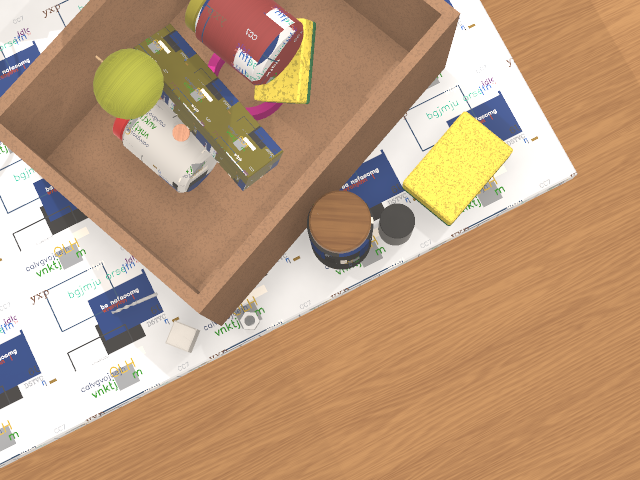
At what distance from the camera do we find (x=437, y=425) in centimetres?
185.7

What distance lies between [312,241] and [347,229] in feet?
0.14

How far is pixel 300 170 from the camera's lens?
3.807 ft

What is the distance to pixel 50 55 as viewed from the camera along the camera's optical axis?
1016mm

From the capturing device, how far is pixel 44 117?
109.2 cm

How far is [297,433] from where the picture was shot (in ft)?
6.11

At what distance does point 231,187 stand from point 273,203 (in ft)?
0.17

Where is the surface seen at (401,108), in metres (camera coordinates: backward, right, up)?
(-1.120, 0.092, 0.148)

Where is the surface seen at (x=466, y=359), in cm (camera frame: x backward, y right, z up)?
(-187.4, 27.5, -22.5)

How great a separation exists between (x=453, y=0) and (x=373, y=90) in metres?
0.15

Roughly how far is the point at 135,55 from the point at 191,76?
73 millimetres

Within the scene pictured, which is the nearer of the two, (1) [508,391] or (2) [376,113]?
(2) [376,113]

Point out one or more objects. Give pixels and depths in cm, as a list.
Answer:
- jar (340, 229): 101.9 cm
- box (211, 109): 105.7 cm

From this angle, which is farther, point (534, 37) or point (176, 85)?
point (534, 37)

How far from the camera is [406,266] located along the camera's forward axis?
75.01 inches

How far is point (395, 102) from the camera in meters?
1.06

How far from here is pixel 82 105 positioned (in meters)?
1.15

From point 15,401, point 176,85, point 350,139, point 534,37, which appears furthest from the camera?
point 534,37
